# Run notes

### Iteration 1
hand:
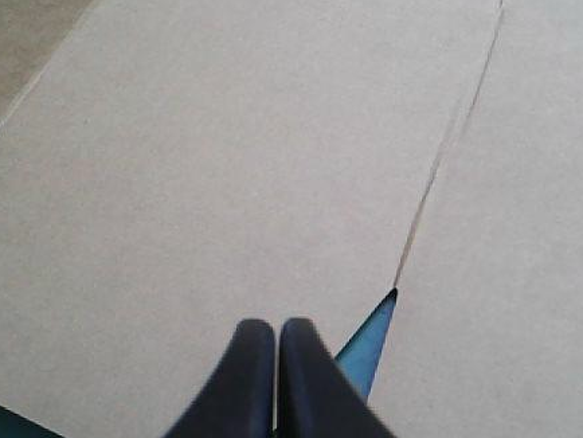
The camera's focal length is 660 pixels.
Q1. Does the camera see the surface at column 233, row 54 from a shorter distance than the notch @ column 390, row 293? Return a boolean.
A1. false

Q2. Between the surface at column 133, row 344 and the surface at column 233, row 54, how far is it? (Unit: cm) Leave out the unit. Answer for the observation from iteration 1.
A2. 15.0


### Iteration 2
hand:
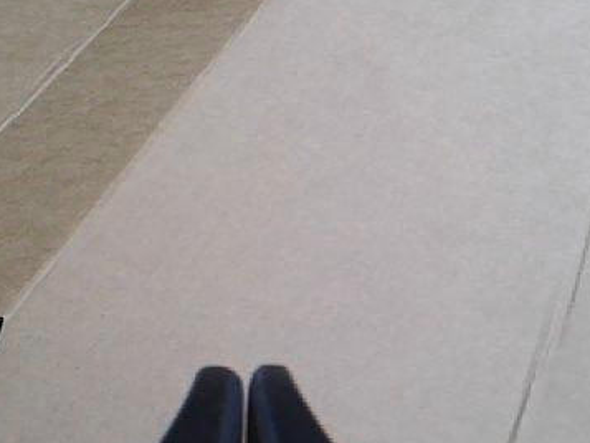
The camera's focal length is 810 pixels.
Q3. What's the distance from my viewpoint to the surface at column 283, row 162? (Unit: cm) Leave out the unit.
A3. 37.4

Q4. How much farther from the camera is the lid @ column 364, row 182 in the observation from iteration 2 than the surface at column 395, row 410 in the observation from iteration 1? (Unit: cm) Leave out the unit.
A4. 11.9

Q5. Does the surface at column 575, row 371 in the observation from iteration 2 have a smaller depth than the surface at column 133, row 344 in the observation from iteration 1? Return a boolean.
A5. false


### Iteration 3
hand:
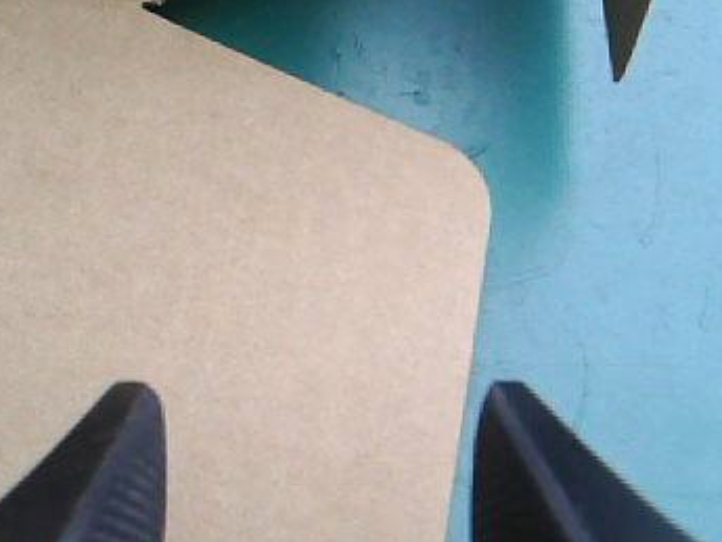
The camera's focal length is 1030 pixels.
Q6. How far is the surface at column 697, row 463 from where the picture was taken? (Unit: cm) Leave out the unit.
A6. 24.5


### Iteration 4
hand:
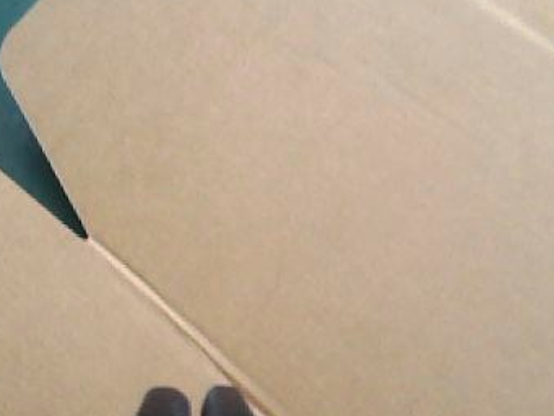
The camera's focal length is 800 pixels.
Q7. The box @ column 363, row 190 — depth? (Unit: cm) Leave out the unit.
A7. 31.9

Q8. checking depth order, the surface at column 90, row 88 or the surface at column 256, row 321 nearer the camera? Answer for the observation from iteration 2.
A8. surface at column 256, row 321

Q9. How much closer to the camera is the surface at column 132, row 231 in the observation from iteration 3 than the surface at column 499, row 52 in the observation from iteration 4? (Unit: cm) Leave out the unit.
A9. 7.6

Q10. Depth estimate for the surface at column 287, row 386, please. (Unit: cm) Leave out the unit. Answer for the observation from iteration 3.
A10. 23.8

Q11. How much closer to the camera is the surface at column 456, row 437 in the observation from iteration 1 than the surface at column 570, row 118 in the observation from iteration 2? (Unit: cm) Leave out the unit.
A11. 14.8

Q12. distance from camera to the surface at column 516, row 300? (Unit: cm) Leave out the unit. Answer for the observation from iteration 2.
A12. 32.2

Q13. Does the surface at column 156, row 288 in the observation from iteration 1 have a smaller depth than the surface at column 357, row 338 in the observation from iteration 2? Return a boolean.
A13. true

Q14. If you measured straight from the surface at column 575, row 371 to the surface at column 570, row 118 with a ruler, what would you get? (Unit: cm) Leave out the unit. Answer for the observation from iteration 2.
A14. 13.7

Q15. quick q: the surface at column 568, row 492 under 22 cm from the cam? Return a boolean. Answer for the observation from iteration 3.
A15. true

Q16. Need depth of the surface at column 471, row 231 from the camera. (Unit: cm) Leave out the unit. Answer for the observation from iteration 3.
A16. 25.8

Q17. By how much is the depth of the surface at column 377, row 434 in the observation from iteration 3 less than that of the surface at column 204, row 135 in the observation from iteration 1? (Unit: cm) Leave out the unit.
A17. 6.6

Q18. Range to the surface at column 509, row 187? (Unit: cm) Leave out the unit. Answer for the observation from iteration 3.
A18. 26.9

